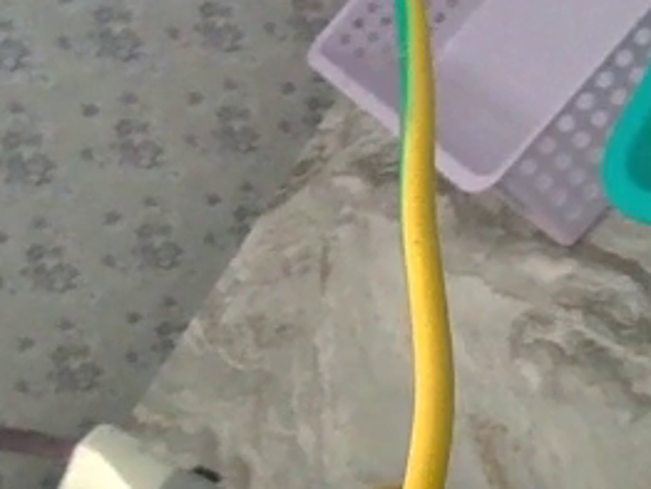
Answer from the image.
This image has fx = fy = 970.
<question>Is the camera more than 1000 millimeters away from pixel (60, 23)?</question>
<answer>No.</answer>
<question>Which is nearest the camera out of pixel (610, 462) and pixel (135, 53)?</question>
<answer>Looks like pixel (610, 462).</answer>
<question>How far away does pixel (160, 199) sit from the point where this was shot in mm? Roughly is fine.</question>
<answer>Estimated at 794 millimeters.</answer>
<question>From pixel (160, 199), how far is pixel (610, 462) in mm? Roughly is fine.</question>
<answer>Roughly 457 millimeters.</answer>
